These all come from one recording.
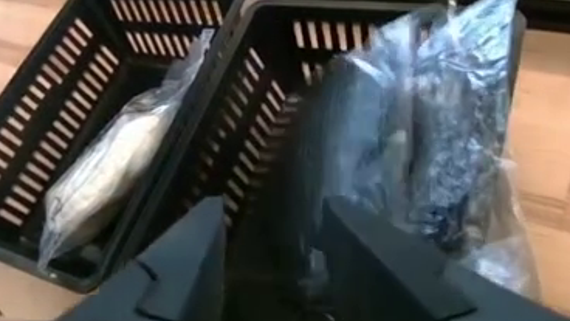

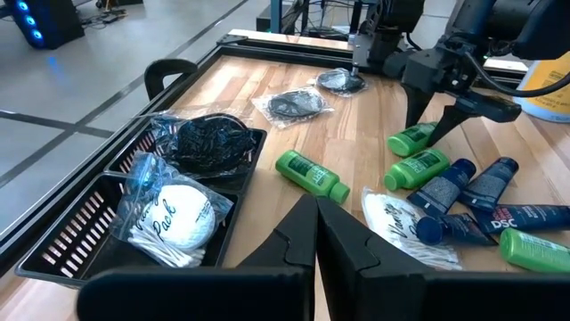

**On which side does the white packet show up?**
Right

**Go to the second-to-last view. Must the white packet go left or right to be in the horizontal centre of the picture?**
Right

